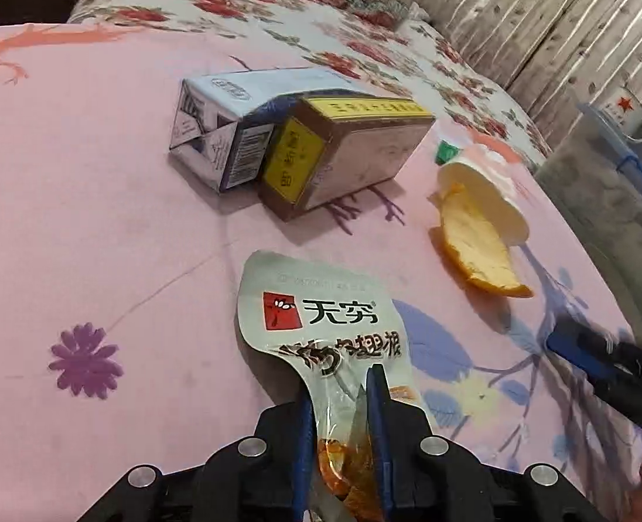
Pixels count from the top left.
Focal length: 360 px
the depth at the orange peel at (481,246)? Answer in a sentence.
From the viewpoint of this photo, the orange peel at (481,246) is 8.9 inches away.

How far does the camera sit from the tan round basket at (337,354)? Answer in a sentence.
I don't see a tan round basket.

Next, the distance between the spot at pixel (334,217) and the blue-white carton at (229,129). Answer in a sentence.
The real-world distance between the spot at pixel (334,217) and the blue-white carton at (229,129) is approximately 3.2 inches.

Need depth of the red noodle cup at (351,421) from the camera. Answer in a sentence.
There isn't a red noodle cup in this view.

